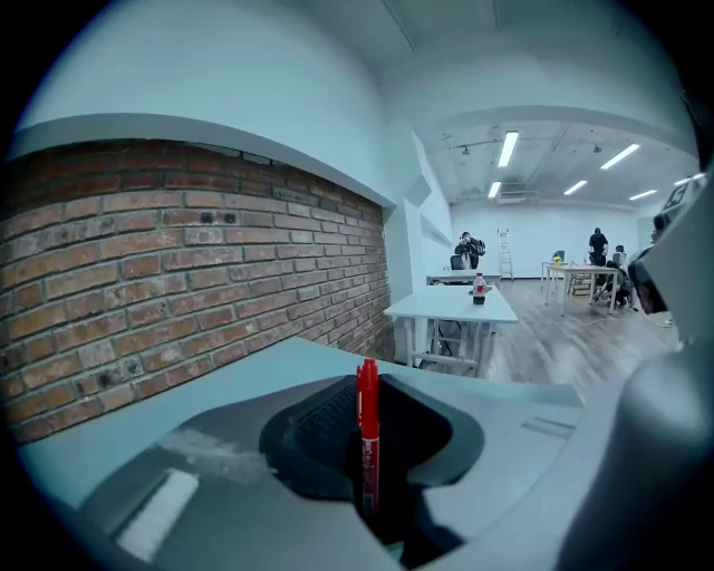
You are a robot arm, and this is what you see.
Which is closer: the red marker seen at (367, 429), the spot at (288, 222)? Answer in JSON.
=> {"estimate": "red marker seen at (367, 429)"}
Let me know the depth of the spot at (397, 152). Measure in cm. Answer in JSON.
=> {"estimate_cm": 101.3}
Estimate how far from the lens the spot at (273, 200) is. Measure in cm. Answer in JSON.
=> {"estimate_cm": 52.7}
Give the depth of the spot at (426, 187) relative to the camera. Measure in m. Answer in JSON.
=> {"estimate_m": 1.187}
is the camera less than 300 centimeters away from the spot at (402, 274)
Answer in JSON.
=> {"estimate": true}
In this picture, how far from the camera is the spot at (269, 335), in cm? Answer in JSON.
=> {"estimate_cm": 52.3}
